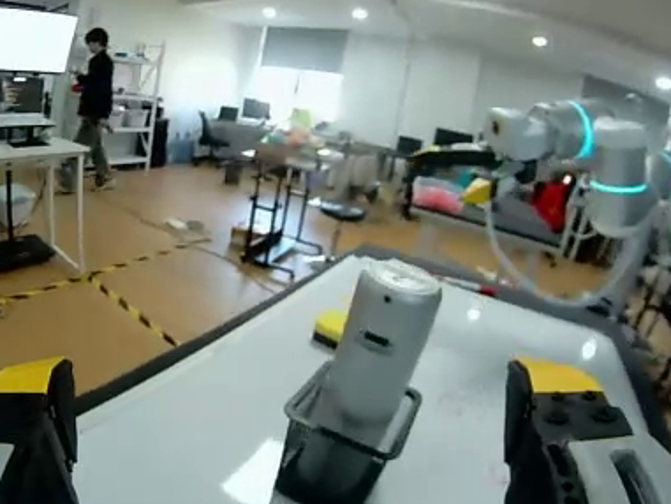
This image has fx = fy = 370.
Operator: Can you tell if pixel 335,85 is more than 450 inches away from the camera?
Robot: no
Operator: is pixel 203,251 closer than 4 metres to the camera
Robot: yes
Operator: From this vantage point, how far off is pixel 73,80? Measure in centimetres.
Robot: 331.0 centimetres
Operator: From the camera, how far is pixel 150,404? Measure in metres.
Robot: 0.300 metres
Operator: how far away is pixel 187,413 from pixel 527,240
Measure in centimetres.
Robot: 149.4 centimetres
